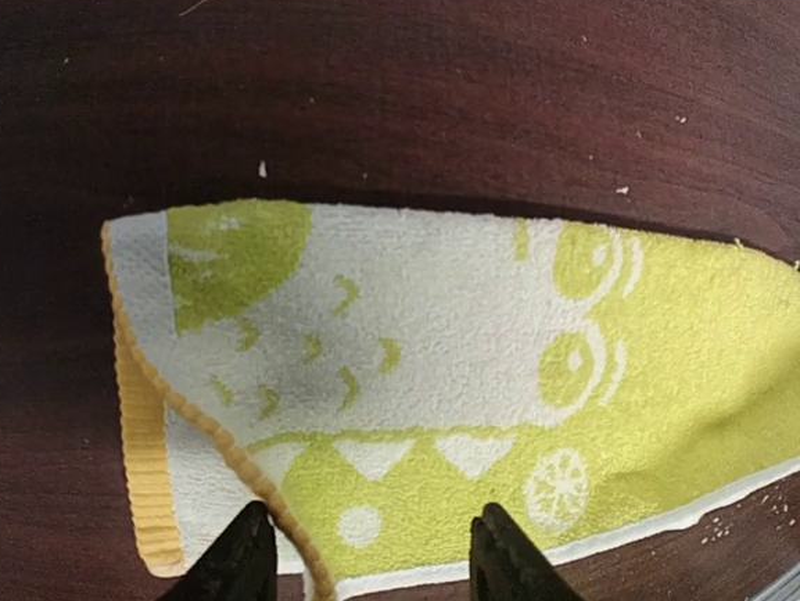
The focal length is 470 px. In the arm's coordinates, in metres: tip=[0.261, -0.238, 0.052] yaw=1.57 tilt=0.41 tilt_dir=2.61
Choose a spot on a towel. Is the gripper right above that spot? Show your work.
Towel: at (394, 371)
Where the gripper would land: (346, 457)
Error right in the picture ~ 0.013 m
Error up in the picture ~ 0.026 m
Picture right, in the arm's axes = (cos(yaw), sin(yaw)) = (cos(1.57), sin(1.57)) = (0.001, 1.000)
Picture up, in the arm's axes = (-sin(yaw), cos(yaw)) = (-1.000, 0.001)
Move = error right * picture right + error up * picture up = 0.013 * (0.001, 1.000) + 0.026 * (-1.000, 0.001) = (-0.026, 0.013) m
New position = tip + move = (0.261, -0.238) + (-0.026, 0.013) = (0.235, -0.225) m
Length of the move = sqrt((-0.026)**2 + 0.013**2) = 0.029 m
Lined up (within 0.02 m)? 0.029 >= 0.02, so no
